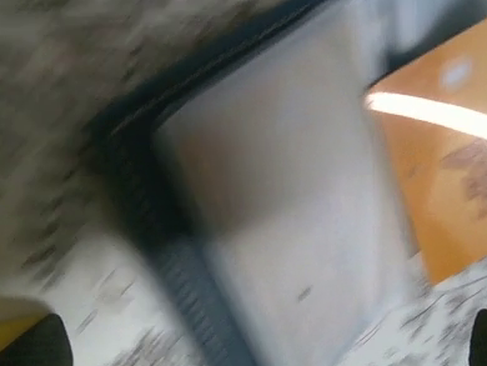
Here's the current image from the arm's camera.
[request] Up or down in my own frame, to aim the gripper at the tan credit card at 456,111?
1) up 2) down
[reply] 1
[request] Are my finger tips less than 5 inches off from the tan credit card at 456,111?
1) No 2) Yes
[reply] 2
